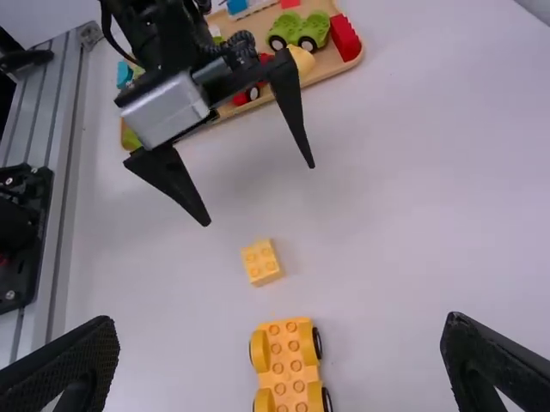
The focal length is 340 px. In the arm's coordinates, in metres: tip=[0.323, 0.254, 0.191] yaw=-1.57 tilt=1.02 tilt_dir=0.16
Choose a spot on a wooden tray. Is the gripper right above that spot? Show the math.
Wooden tray: at (339, 70)
Spot straight below the gripper: (348, 386)
Gap right in the picture ≈ 0.032 m, after correcting for the viewing angle (in raw pixels, the point is left of the landing spot)
Gap up in the picture ≈ 0.380 m
Picture right, in the arm's axes = (cos(yaw), sin(yaw)) = (cos(-1.57), sin(-1.57)) = (0.001, -1.000)
Picture up, in the arm's axes = (-sin(yaw), cos(yaw)) = (1.000, 0.001)
Move = gap right · picture right + gap up · picture up = 0.032 · (0.001, -1.000) + 0.380 · (1.000, 0.001) = (0.380, -0.032) m
Goal = tip + move = (0.323, 0.254) + (0.380, -0.032) = (0.703, 0.222) m
Length of the move = √(0.380² + (-0.032)²) = 0.381 m
Lined up (within 0.02 m)? 0.381 ≥ 0.02, so no
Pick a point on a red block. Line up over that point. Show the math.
Red block: at (345, 39)
Spot straight below the gripper: (348, 386)
Gap right in the picture ≈ 0.047 m
Gap up in the picture ≈ 0.406 m
Picture right, in the arm's axes = (cos(yaw), sin(yaw)) = (cos(-1.57), sin(-1.57)) = (0.001, -1.000)
Picture up, in the arm's axes = (-sin(yaw), cos(yaw)) = (1.000, 0.001)
Move = gap right · picture right + gap up · picture up = 0.047 · (0.001, -1.000) + 0.406 · (1.000, 0.001) = (0.406, -0.047) m
Goal = tip + move = (0.323, 0.254) + (0.406, -0.047) = (0.729, 0.207) m
Length of the move = √(0.406² + (-0.047)²) = 0.409 m
Lined up to begin with (within 0.02 m)? 0.409 ≥ 0.02, so no
